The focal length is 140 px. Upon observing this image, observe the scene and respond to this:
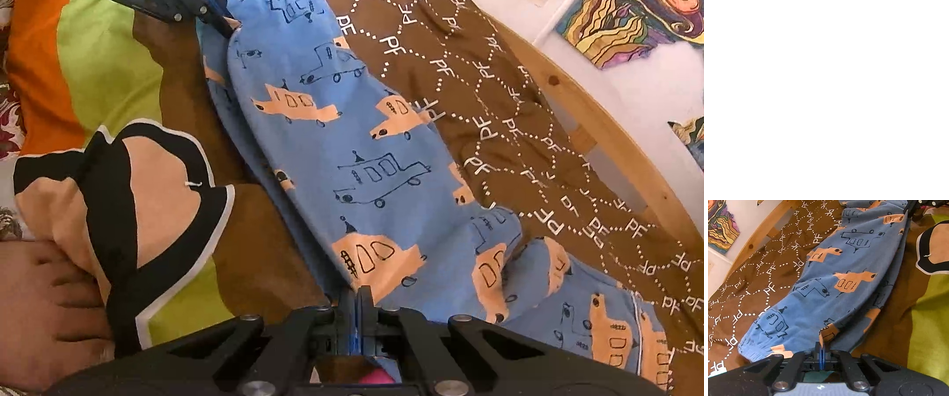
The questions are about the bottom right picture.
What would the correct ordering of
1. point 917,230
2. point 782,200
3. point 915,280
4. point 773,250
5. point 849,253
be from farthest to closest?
point 782,200 → point 773,250 → point 849,253 → point 917,230 → point 915,280

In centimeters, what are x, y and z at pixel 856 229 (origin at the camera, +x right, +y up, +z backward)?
(6.1, 14.9, -26.4)

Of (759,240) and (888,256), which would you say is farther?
(759,240)

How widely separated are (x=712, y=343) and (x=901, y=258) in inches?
15.60

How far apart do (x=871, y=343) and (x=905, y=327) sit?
0.041 metres

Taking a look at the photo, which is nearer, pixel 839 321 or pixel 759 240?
pixel 839 321

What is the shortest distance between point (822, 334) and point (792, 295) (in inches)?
3.96

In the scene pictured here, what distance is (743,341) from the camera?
0.550 feet

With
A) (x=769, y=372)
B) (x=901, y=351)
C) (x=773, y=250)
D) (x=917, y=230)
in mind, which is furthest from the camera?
(x=773, y=250)

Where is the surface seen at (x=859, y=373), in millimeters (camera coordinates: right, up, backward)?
(18, -41, -65)

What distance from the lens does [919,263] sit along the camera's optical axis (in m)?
0.151

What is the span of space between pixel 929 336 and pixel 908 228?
195mm

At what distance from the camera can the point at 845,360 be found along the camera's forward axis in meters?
0.083

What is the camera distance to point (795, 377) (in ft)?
0.203

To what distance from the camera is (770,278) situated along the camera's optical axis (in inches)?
12.41

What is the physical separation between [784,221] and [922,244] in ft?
1.901

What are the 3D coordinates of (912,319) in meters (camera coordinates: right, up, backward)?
(0.083, -0.018, -0.112)

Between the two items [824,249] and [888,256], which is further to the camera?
[824,249]

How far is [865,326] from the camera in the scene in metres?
0.152

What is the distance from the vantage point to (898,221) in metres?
0.202

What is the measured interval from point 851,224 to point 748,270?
1.112ft

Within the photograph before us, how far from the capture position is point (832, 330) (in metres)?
0.153

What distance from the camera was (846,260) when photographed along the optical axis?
0.246 meters
